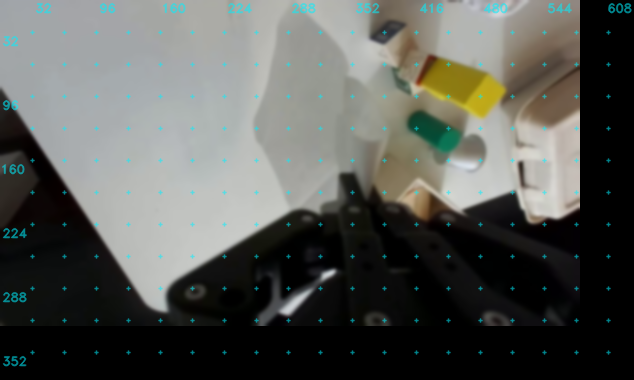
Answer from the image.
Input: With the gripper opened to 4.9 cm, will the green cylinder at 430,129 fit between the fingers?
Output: yes
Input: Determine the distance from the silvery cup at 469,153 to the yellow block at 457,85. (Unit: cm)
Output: roughly 15.7 cm
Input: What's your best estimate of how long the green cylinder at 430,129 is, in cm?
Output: roughly 6.5 cm
